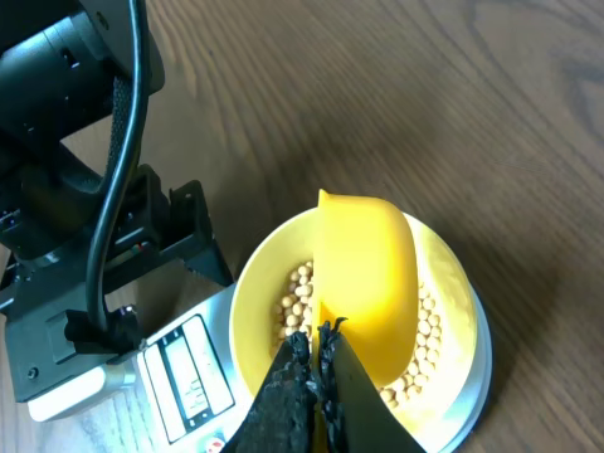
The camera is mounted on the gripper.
Aim at the scoop image vertical direction	Up.
fingertips to the bowl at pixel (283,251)	0.139 metres.
lens-to-scoop distance	0.114 metres.
sideways move to the scoop	0.018 metres to the right.
